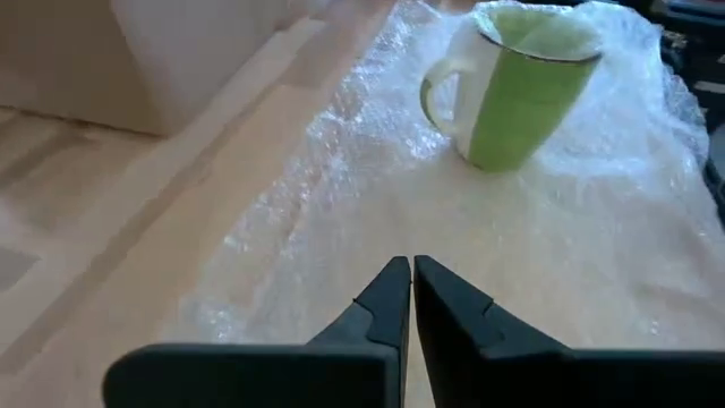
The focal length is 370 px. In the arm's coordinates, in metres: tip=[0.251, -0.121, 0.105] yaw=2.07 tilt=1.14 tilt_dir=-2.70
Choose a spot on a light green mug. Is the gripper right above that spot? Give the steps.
Light green mug: at (522, 85)
Spot straight below the gripper: (357, 394)
Offset right in the picture: about 0.094 m
Offset up in the picture: about 0.163 m
Picture right, in the arm's axes = (cos(yaw), sin(yaw)) = (cos(2.07), sin(2.07)) = (-0.479, 0.878)
Picture up, in the arm's axes = (-sin(yaw), cos(yaw)) = (-0.878, -0.479)
Move = offset right * picture right + offset up * picture up = 0.094 * (-0.479, 0.878) + 0.163 * (-0.878, -0.479) = (-0.188, 0.004) m
Goal = tip + move = (0.251, -0.121) + (-0.188, 0.004) = (0.063, -0.117) m
Length of the move = sqrt((-0.188)^2 + 0.004^2) = 0.188 m
Lined up (within 0.02 m)? 0.188 >= 0.02, so no
